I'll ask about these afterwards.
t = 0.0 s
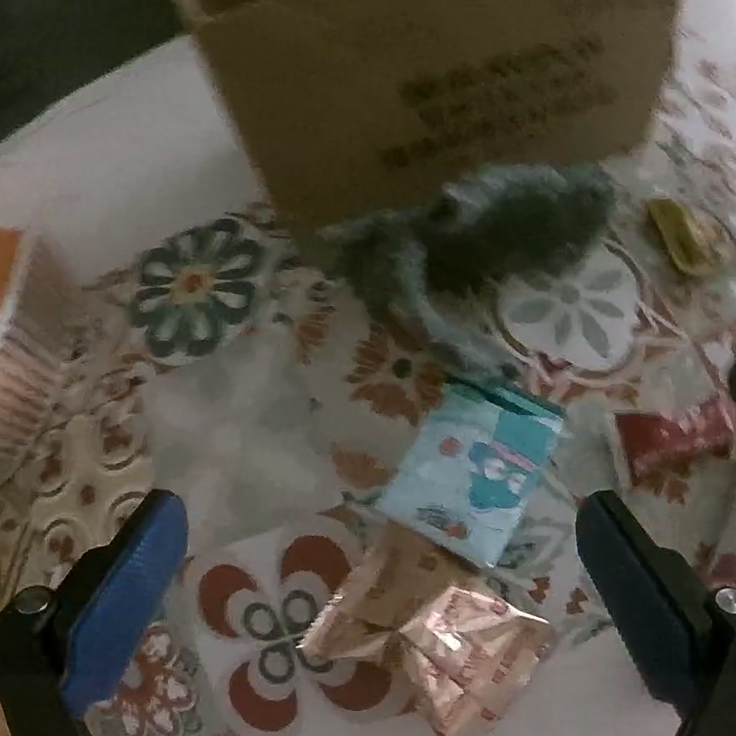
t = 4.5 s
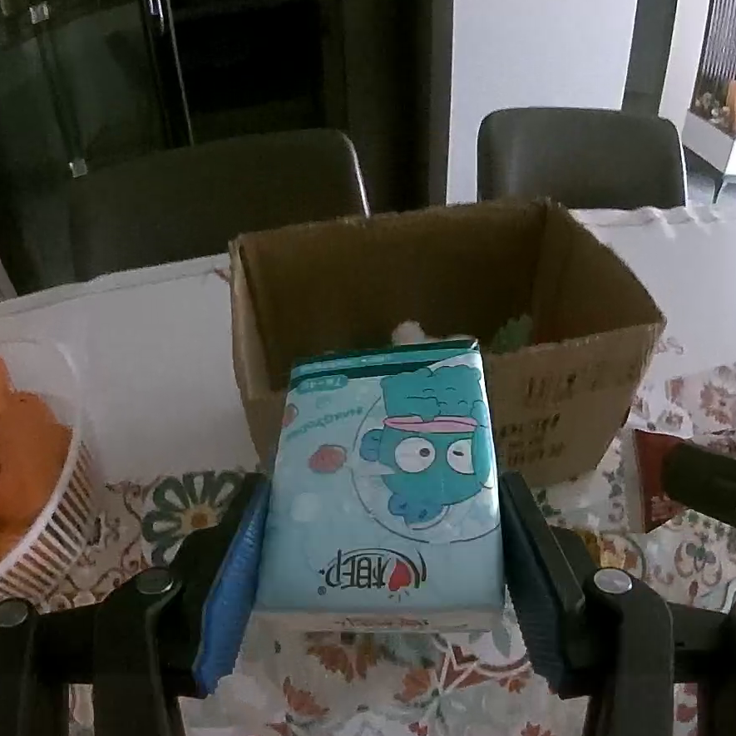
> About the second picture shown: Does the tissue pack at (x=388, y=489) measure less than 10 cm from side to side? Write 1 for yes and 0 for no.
1
